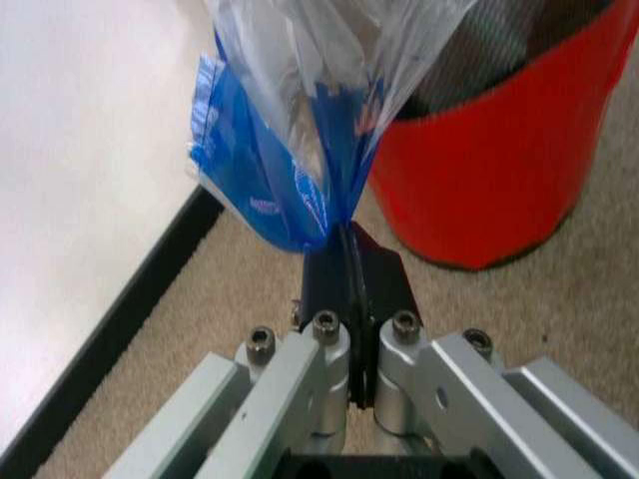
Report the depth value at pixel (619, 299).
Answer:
I'd say 9.4 inches.
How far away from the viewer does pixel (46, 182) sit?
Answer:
It's 13.8 inches away.
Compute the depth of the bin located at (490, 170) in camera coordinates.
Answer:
The bin located at (490, 170) sits about 8.1 inches away.
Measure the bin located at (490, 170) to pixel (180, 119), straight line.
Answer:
The distance is about 14.1 inches.
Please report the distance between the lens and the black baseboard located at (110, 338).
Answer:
Depth: 17.3 inches.
